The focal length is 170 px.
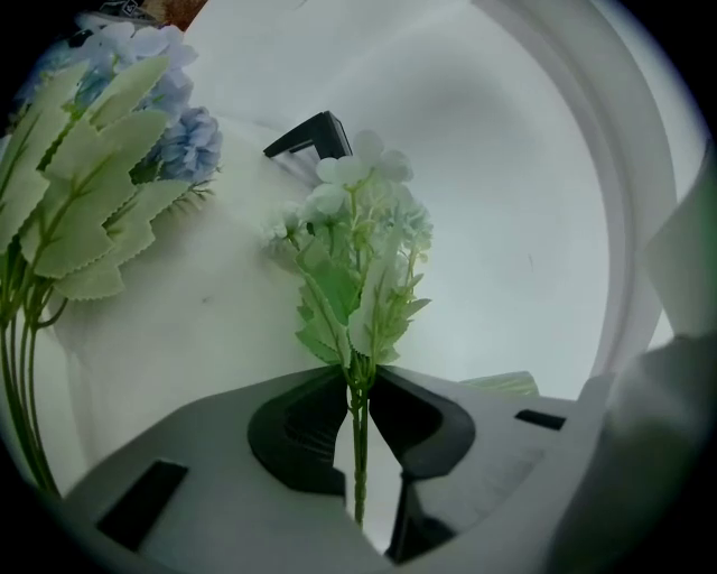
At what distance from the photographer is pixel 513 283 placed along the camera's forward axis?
32.5cm

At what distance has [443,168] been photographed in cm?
26.7

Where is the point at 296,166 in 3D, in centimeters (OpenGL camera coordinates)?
(-9.9, 19.3, -23.7)

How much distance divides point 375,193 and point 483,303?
1.400 ft

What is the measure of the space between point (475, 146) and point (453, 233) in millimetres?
181

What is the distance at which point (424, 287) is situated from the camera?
398 mm

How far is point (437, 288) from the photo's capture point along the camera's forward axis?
1.276 feet

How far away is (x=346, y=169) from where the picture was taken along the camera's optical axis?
0.099 m

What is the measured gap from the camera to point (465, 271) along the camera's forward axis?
35.1cm

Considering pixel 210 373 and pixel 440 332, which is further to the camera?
pixel 440 332

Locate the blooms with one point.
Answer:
(359,246)

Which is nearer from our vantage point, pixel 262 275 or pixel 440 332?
pixel 262 275

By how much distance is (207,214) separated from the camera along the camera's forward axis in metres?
0.097

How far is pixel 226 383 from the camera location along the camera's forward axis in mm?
67

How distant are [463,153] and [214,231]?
39.5 centimetres

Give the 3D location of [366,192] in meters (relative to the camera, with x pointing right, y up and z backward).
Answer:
(0.006, 0.057, -0.098)

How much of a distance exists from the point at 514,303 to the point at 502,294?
53 millimetres

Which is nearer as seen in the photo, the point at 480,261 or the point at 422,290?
the point at 480,261
